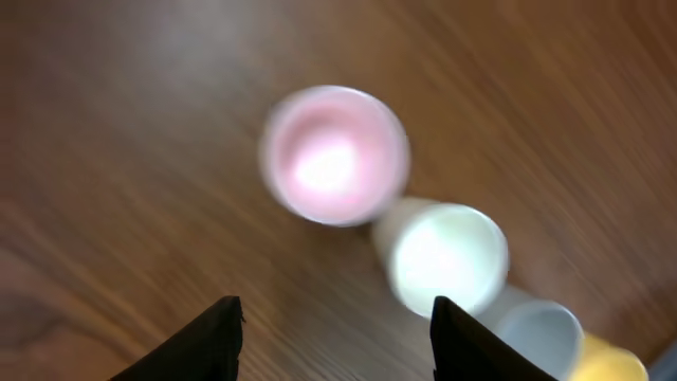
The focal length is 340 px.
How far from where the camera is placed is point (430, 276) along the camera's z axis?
228 mm

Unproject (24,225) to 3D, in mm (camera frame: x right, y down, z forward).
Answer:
(-225, 25, 243)

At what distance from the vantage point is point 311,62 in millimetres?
263

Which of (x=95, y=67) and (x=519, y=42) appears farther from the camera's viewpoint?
(x=519, y=42)

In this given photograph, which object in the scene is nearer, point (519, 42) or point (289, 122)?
point (289, 122)

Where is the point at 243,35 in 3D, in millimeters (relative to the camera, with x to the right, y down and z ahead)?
(-70, -114, 250)

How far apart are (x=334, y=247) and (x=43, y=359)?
23.8 centimetres

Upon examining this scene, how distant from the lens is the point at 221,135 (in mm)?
259

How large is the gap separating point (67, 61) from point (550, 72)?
1.251 ft

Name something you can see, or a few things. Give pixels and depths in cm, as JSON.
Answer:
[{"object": "pink cup", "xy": [335, 155], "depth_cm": 27.7}, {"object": "grey cup", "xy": [540, 328], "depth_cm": 27.4}, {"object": "cream cup", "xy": [450, 257], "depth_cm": 22.8}]

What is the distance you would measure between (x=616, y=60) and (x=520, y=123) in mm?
111

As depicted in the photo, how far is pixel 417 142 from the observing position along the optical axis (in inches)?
11.42

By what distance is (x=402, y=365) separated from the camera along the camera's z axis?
12.72 inches

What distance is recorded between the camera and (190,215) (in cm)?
26.4

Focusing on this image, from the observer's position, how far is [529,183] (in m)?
0.318

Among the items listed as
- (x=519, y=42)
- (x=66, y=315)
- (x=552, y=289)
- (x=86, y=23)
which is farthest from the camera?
(x=552, y=289)

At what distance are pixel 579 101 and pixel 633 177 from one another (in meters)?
0.104

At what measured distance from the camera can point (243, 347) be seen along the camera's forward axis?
28.9 cm
